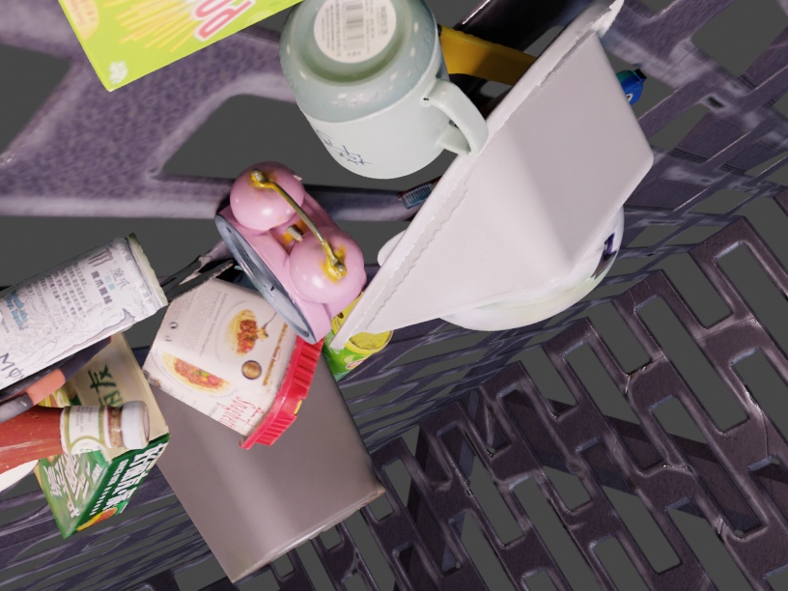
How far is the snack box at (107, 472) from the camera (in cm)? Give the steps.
Endpoints: (123, 335), (63, 537)
Actual span ~ 18.3 cm
Apparent span = sqrt((123 - 63)**2 + (537 - 335)**2) = 211 px
Focal length ~ 890 px
Distance = focal length * actual span / apparent span = 890 * 18.3 / 211 = 77.2 cm
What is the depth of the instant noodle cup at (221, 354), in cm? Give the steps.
Endpoints: (166, 311), (300, 406)
Actual span ~ 13.3 cm
Apparent span = sqrt((300 - 166)**2 + (406 - 311)**2) = 164 px
Distance = focal length * actual span / apparent span = 890 * 13.3 / 164 = 72.2 cm
